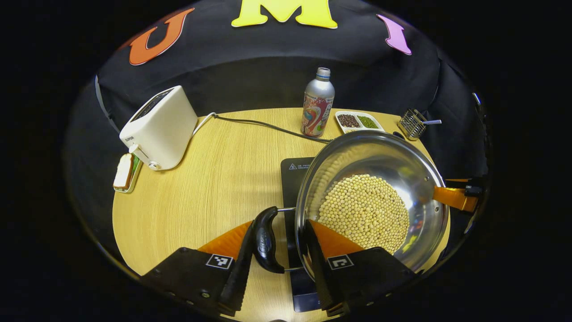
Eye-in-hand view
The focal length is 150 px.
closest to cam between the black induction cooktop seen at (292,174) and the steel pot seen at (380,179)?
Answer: steel pot
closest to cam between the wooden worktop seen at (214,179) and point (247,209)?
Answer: point (247,209)
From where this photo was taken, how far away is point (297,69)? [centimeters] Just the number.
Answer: 37.5
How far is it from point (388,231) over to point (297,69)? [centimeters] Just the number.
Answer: 53.2
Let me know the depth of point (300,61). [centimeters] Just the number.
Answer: 34.5
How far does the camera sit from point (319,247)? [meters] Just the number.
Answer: 0.087
